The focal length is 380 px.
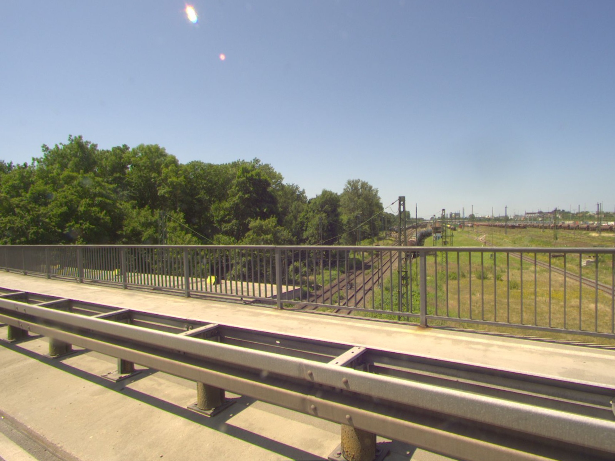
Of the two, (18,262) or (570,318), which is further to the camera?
(570,318)

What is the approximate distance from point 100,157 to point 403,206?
5494 cm

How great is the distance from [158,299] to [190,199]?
212ft

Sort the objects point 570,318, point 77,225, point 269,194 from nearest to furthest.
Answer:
point 570,318 → point 77,225 → point 269,194

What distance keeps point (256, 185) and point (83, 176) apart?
28948 millimetres

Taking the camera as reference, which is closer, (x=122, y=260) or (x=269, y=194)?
(x=122, y=260)

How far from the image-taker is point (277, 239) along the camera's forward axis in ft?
175

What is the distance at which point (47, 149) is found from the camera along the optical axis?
61508 mm

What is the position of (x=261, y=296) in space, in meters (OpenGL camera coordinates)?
(-0.78, -1.08, -6.42)

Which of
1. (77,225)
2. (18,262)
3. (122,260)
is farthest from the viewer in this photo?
(77,225)

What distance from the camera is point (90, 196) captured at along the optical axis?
165 feet

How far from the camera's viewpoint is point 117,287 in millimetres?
9182

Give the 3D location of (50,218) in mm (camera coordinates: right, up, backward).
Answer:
(-25897, 1100, -39022)

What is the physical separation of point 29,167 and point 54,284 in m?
49.3

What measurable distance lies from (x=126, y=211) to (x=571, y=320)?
52.6m

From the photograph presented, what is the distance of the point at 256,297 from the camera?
20.7ft

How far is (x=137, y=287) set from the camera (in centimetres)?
909

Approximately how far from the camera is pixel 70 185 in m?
46.2

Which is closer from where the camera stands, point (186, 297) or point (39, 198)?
point (186, 297)

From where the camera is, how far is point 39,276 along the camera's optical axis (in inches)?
484

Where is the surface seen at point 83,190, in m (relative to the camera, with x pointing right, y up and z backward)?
(-27.83, 4.78, -48.21)

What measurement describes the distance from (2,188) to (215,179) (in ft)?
118

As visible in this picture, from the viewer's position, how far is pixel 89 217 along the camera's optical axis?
42414mm
